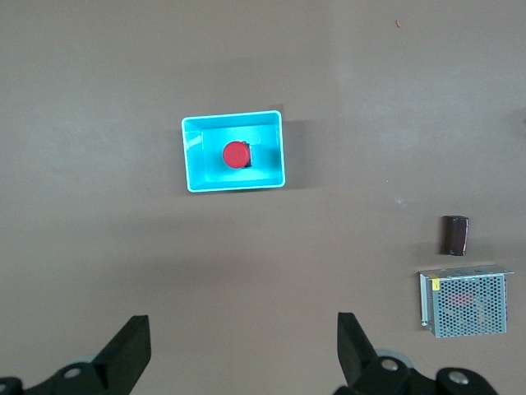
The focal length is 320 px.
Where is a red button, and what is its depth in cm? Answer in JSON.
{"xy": [236, 152], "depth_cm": 45.0}
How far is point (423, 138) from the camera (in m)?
0.51
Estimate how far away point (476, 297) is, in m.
0.50
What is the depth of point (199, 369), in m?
0.58
